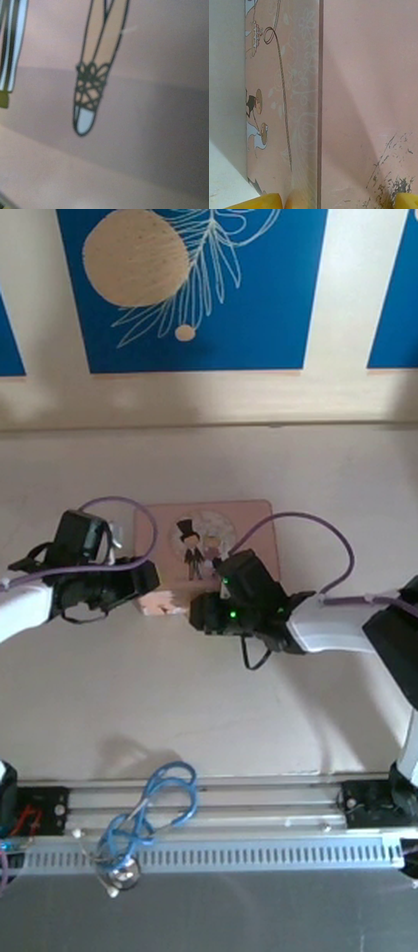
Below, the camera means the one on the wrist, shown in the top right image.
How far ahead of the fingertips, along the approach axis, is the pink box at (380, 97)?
0.010 m

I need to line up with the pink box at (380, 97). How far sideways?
0.015 m right

